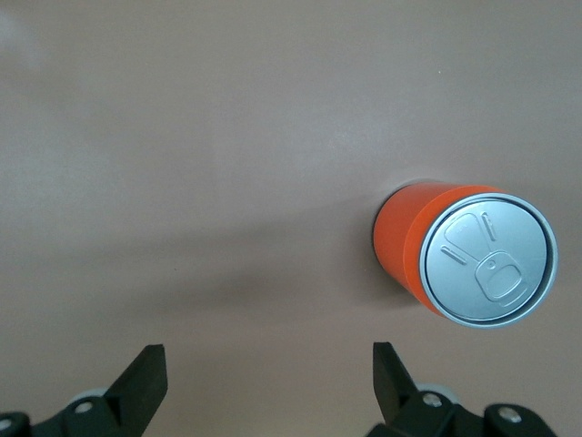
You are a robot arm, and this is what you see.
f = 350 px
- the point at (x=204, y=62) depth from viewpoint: 57.7 cm
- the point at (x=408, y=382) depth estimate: 11.5 cm
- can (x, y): (x=464, y=259)
